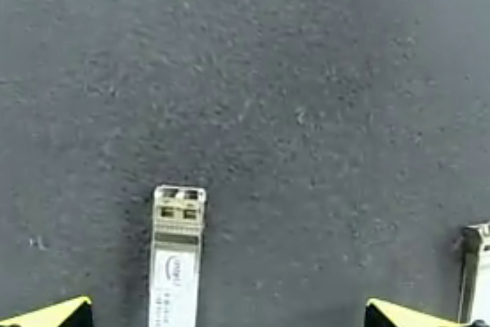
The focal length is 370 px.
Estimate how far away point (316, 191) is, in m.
0.106
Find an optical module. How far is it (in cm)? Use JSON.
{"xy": [176, 276], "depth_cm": 9.9}
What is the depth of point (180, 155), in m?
0.106
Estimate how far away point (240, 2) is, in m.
0.108
